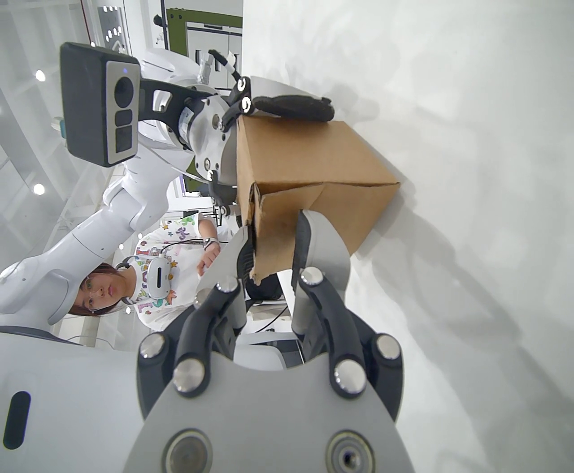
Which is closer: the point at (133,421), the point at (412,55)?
The point at (412,55) is closest.
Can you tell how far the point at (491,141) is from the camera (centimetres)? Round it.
The depth is 8cm.
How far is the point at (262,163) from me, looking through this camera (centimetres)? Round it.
Depth: 11cm.
